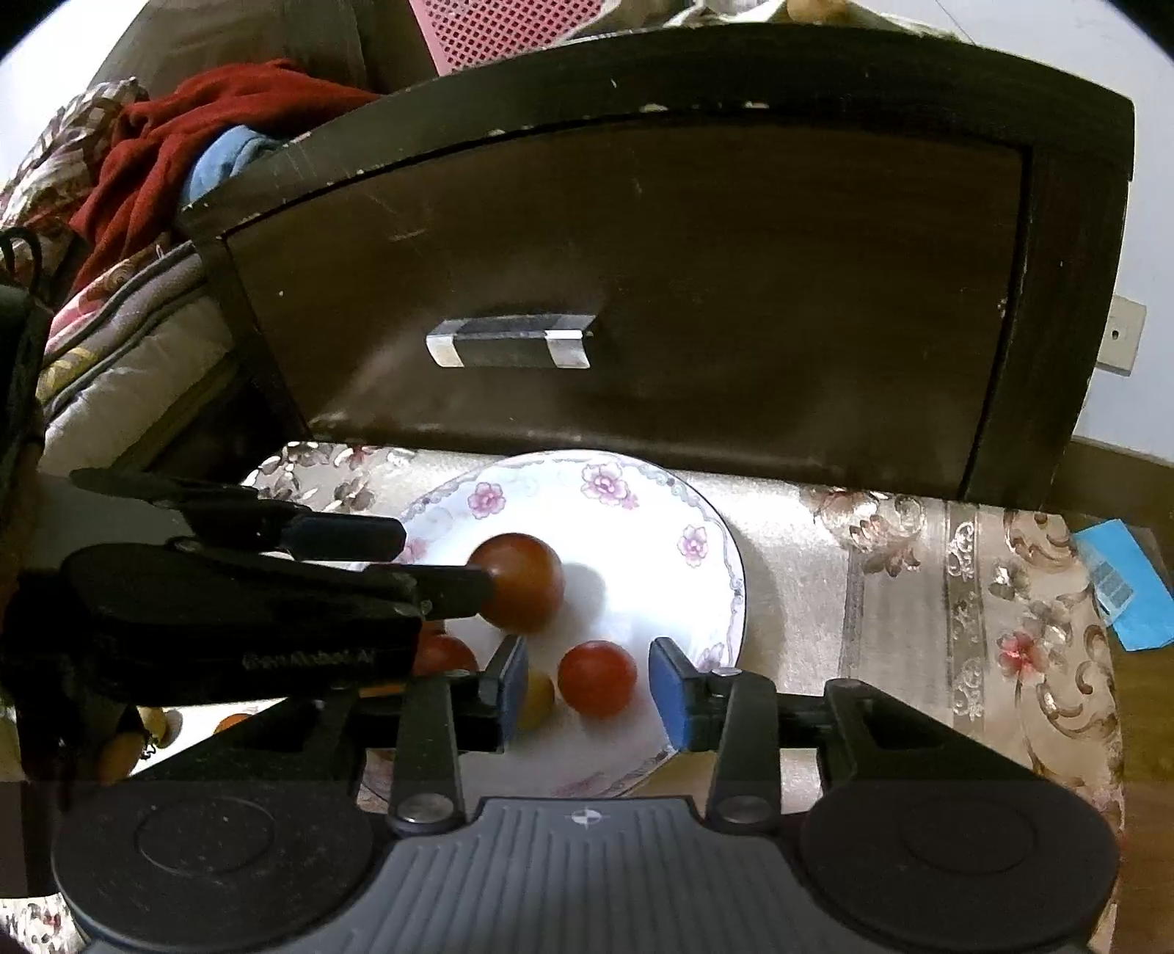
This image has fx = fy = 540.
<question>From the white floral plate at pixel [588, 485], how far is the metal handle at pixel [511, 342]? Roughly is fine. Say it as you would aloud.</question>
<answer>Eight centimetres</answer>
<question>Give me the width of the small red tomato at pixel [596, 677], please. Roughly is fine. Say it as you would aloud.</question>
<answer>Three centimetres</answer>
<question>Let me know the depth of the large dark-red fruit at pixel [525, 580]. Roughly is fine. Say it as you would aloud.</question>
<answer>Twenty-one centimetres</answer>
<question>Which is closer to the camera if you compare the white floral plate at pixel [588, 485] and the small red tomato at pixel [596, 677]?</question>
<answer>The small red tomato</answer>
<question>The metal handle at pixel [511, 342] — depth? Roughly is fine. Say it as you would aloud.</question>
<answer>Twenty-four centimetres</answer>
